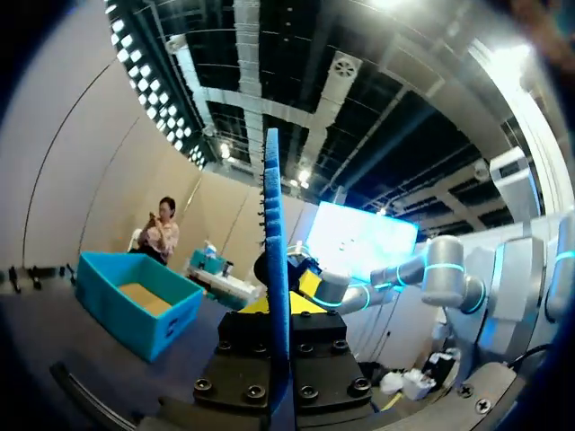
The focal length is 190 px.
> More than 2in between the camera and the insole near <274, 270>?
Yes.
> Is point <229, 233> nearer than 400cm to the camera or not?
Yes.
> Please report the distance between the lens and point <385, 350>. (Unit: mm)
It's 1825mm away.
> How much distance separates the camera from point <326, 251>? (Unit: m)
That's 1.769m.
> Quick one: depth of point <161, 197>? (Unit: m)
2.239m from the camera.
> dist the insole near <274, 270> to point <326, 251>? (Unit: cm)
Roughly 176.4cm in a straight line.
